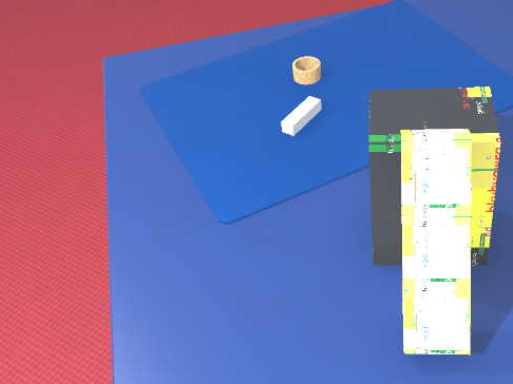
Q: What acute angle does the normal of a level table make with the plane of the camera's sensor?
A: 42 degrees
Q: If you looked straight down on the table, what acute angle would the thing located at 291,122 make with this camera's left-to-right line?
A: 53 degrees
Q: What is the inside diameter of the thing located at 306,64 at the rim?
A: 30 mm
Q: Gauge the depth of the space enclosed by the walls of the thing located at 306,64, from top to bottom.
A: 15 mm
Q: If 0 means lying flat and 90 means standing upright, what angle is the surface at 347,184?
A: 0 degrees
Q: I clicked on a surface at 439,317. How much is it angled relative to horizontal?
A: 61 degrees
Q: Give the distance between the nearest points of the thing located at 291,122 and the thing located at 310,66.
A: 46 mm
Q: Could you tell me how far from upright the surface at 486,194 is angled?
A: 0 degrees
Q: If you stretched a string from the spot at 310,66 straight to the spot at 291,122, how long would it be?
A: 132 mm
